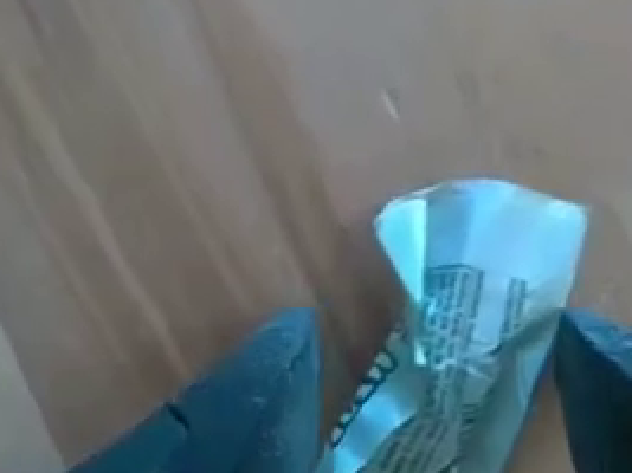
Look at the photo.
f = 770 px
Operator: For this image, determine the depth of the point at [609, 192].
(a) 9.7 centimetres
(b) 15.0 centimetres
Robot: (a) 9.7 centimetres
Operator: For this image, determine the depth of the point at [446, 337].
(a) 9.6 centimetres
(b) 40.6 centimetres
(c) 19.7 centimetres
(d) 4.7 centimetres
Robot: (a) 9.6 centimetres
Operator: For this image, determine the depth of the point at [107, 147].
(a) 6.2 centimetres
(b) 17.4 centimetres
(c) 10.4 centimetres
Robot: (c) 10.4 centimetres
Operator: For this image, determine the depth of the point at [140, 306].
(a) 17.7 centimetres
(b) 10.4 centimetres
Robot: (b) 10.4 centimetres
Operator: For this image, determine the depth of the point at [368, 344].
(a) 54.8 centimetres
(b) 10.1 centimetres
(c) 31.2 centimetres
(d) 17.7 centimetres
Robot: (b) 10.1 centimetres
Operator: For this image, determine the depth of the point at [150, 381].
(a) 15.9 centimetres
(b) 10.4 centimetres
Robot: (b) 10.4 centimetres
